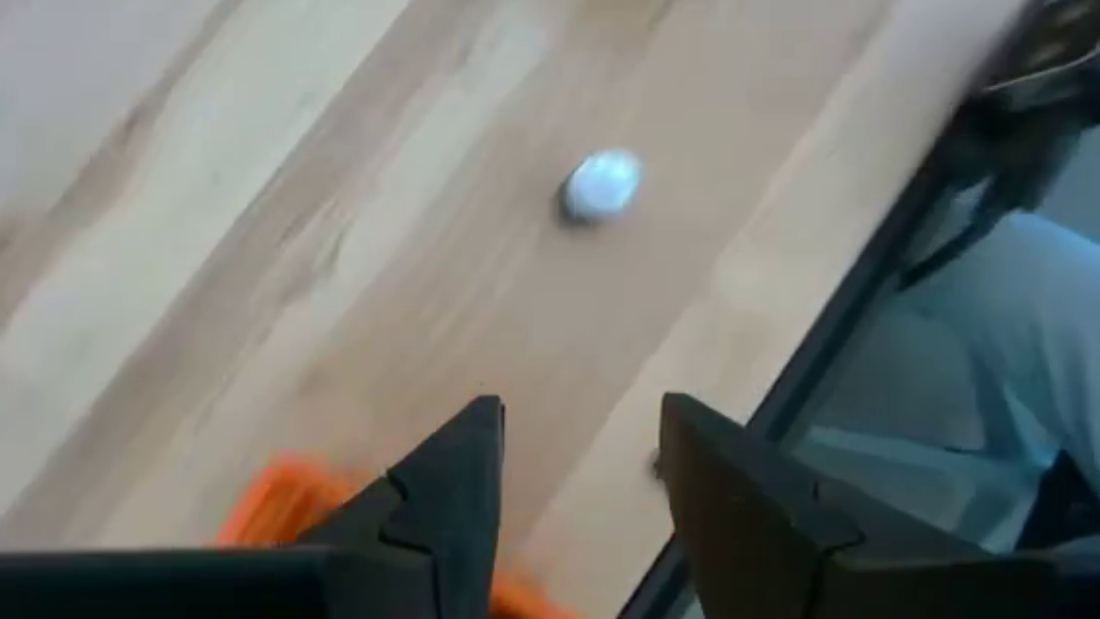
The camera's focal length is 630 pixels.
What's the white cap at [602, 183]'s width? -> 0.9 inches
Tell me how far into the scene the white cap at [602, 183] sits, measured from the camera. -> 8.1 inches
